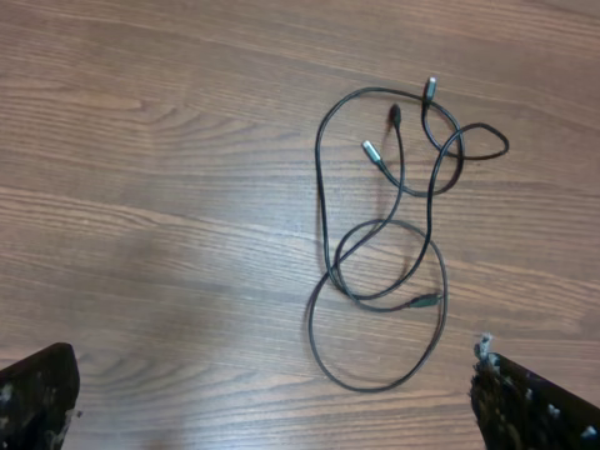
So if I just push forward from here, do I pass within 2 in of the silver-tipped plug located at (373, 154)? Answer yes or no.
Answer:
no
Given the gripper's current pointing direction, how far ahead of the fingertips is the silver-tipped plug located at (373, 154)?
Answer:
approximately 16.5 in
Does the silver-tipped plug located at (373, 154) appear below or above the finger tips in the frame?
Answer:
above
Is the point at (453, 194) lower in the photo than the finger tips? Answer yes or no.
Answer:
no
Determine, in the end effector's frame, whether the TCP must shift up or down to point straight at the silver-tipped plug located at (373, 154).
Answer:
down
